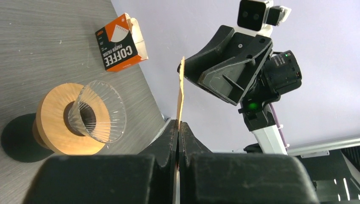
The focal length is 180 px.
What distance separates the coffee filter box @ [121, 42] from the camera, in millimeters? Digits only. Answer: 553
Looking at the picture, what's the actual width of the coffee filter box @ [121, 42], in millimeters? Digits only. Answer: 142
